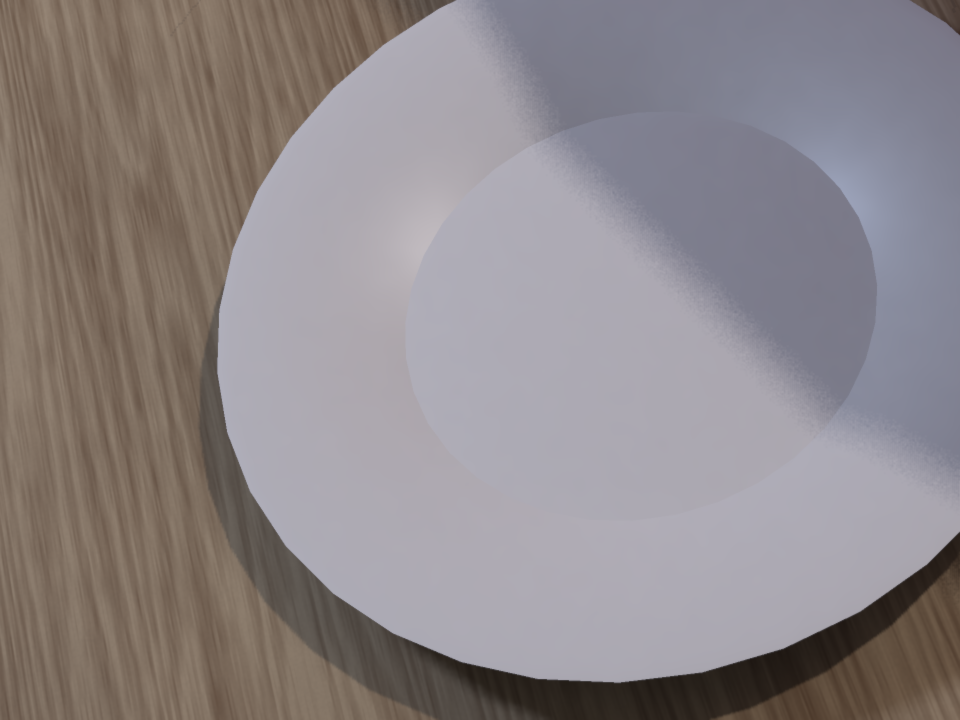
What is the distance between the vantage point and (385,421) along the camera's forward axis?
43.6 cm

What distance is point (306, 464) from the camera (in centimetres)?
42.9

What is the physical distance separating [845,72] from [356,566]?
0.494 feet

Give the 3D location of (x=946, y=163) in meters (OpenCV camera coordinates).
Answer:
(0.097, -0.041, 0.431)

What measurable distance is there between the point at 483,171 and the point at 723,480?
0.10m

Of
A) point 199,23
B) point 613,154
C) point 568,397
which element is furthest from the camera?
point 199,23

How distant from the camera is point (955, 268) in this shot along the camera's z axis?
419 millimetres

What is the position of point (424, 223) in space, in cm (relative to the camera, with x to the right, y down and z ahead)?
(-1.2, -3.0, 46.2)

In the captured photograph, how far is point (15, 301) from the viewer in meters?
0.48

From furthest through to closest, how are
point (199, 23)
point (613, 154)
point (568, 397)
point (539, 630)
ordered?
point (199, 23) > point (613, 154) > point (568, 397) > point (539, 630)

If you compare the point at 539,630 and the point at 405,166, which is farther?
the point at 405,166

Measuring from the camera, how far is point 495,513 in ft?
1.38

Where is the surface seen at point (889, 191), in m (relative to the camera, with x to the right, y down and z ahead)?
(0.086, -0.035, 0.436)

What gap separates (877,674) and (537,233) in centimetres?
12.4

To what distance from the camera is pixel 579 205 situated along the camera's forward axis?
457 millimetres

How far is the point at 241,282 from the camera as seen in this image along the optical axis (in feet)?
1.49

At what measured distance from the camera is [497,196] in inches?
18.23

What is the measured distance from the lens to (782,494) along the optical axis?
1.337ft

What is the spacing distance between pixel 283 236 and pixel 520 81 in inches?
2.54

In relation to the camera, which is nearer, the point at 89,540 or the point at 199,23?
the point at 89,540

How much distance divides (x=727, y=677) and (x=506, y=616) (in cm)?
4.4

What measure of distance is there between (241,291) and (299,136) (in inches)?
1.62
